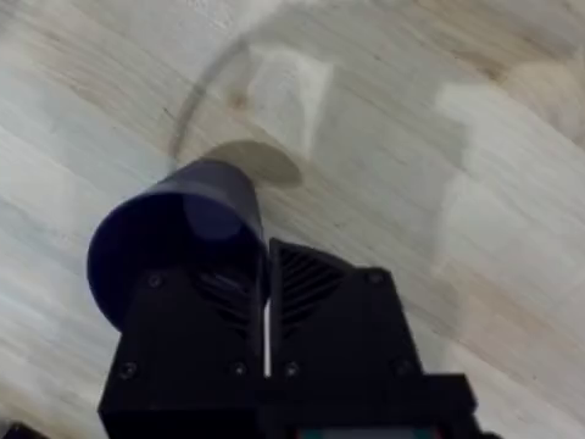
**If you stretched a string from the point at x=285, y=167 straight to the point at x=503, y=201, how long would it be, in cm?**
12.9

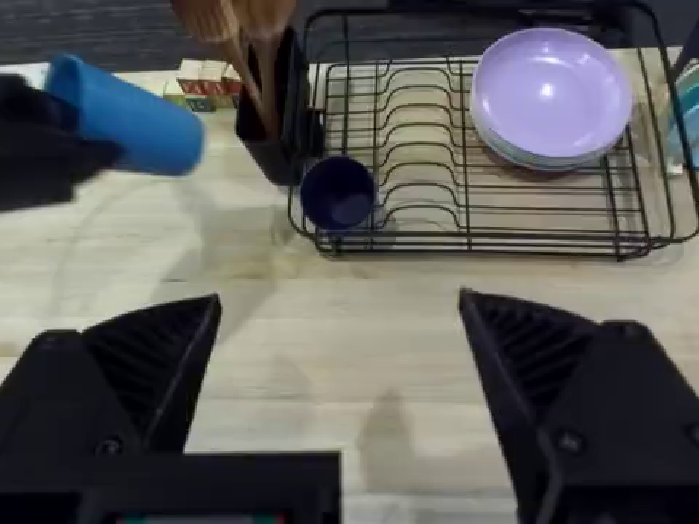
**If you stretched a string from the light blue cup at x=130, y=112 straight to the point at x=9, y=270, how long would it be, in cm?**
40.6

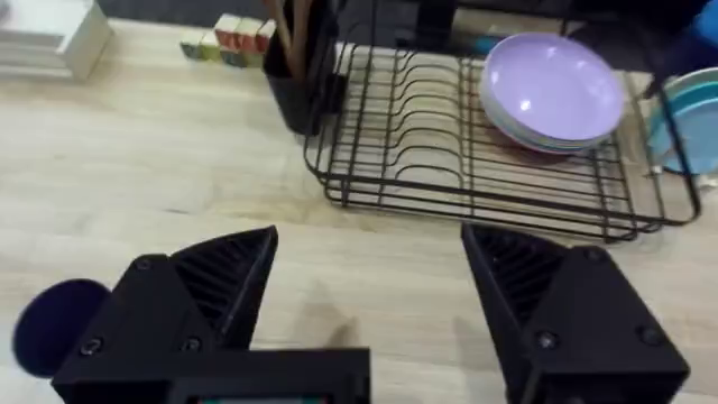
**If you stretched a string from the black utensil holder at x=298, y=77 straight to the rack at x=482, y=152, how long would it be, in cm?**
25.4

